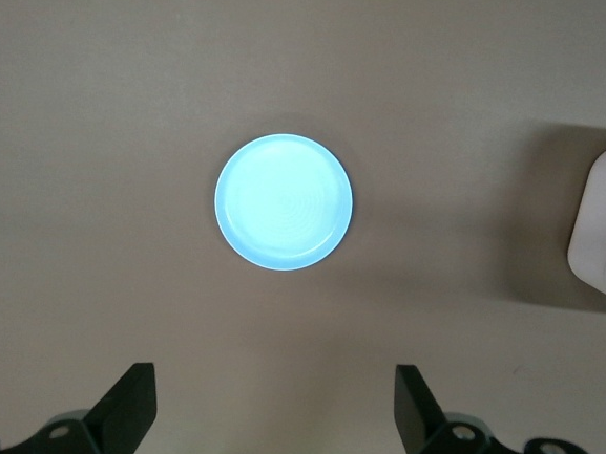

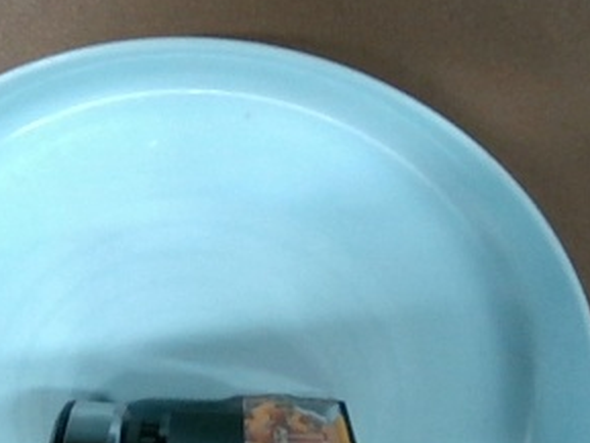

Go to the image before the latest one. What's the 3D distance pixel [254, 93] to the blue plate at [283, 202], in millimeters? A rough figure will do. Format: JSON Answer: {"estimate_mm": 150}
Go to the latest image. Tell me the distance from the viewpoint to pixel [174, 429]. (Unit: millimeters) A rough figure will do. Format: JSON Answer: {"estimate_mm": 172}
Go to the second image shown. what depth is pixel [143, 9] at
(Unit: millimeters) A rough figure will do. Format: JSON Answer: {"estimate_mm": 167}
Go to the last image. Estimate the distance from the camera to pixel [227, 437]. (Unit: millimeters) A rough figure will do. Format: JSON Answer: {"estimate_mm": 170}
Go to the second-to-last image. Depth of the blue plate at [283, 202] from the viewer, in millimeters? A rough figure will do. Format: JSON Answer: {"estimate_mm": 565}
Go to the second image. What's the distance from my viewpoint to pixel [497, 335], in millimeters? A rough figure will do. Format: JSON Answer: {"estimate_mm": 185}
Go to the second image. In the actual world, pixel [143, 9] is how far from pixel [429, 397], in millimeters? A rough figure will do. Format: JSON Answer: {"estimate_mm": 111}
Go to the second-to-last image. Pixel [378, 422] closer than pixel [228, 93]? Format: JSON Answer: {"estimate": false}
